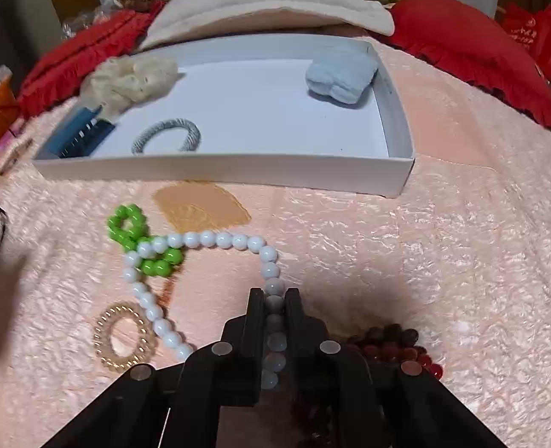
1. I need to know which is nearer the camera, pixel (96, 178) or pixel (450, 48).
pixel (96, 178)
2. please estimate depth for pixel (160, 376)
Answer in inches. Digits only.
2.6
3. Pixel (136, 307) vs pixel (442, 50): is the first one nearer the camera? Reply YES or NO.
YES.
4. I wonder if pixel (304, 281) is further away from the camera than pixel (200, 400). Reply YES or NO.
YES.
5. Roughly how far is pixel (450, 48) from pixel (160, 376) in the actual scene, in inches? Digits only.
18.2
